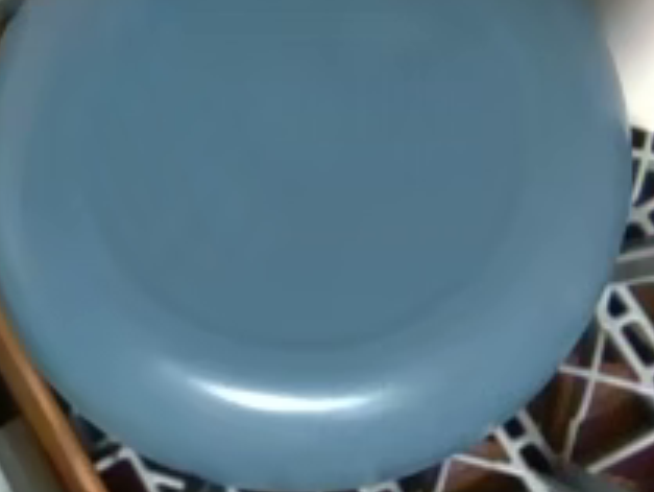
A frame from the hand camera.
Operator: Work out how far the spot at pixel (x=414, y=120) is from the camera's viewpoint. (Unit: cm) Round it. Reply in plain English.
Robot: That's 28 centimeters.
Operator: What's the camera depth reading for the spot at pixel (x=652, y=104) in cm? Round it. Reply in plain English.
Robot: 35 centimeters, roughly.
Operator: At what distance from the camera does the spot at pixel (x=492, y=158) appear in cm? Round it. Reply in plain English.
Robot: About 28 centimeters from the camera.
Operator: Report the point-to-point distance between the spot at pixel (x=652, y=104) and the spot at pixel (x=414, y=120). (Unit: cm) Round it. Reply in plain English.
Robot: It comes to 10 centimeters.
